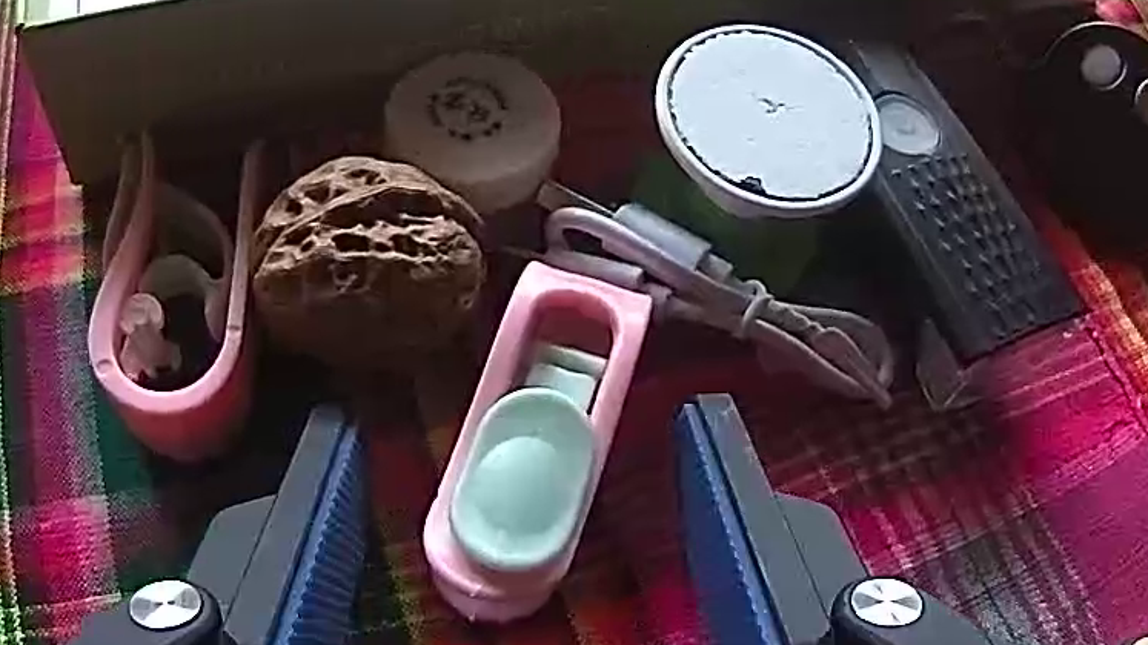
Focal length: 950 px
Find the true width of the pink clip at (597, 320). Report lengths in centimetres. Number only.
1.7

